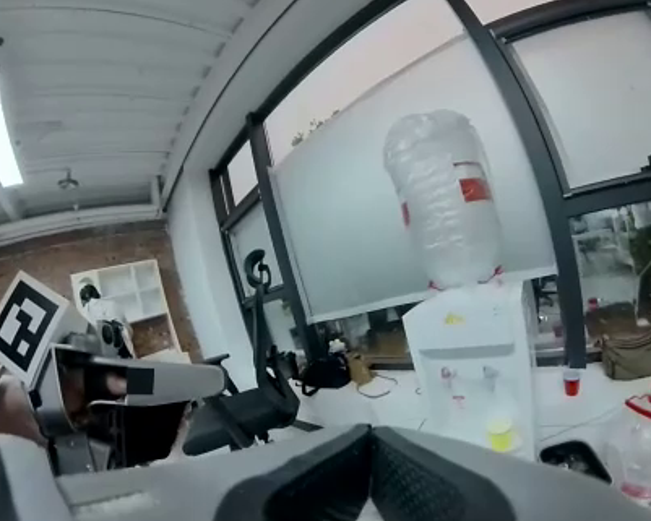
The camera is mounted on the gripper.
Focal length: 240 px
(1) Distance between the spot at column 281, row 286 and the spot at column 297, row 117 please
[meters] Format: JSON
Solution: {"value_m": 1.336}
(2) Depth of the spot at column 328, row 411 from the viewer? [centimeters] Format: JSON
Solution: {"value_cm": 126.8}
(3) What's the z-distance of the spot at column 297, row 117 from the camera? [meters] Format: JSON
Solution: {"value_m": 1.836}
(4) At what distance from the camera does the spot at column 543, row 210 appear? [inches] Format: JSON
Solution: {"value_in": 30.8}
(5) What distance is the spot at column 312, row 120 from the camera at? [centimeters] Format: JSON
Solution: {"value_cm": 172.6}
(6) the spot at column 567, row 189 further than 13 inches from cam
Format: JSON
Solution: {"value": true}
